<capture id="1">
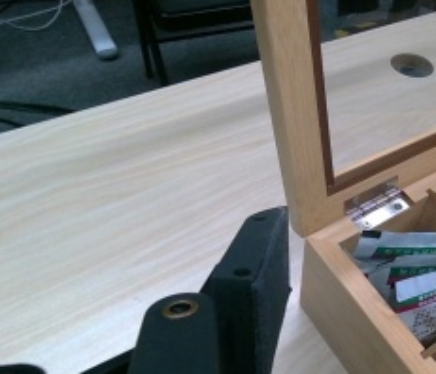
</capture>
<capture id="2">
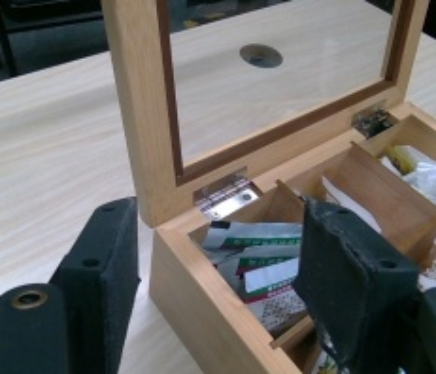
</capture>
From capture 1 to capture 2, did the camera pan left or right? right
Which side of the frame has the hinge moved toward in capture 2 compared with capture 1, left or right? left
